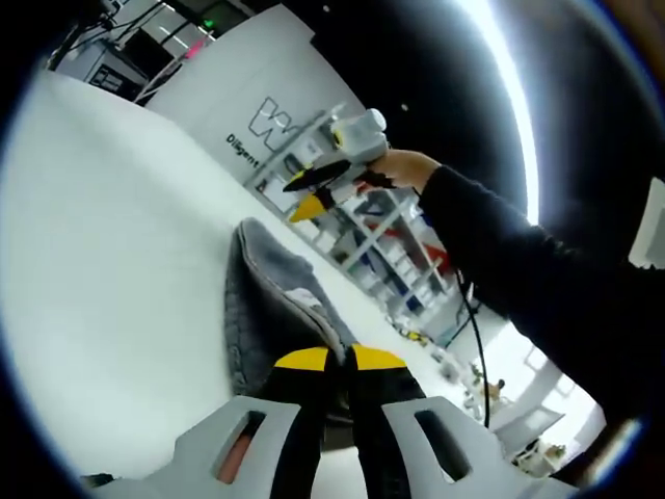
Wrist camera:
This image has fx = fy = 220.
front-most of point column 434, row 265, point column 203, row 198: Point column 203, row 198
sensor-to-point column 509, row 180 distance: 7 ft
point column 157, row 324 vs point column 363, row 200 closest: Point column 157, row 324
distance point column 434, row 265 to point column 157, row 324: 13 ft
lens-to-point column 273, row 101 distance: 7 ft
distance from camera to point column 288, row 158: 8 ft
